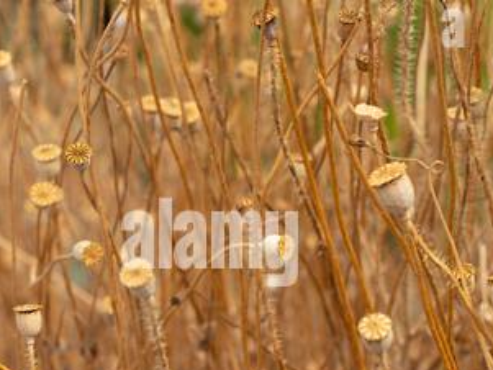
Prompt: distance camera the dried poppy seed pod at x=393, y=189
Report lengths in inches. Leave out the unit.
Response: 17.8

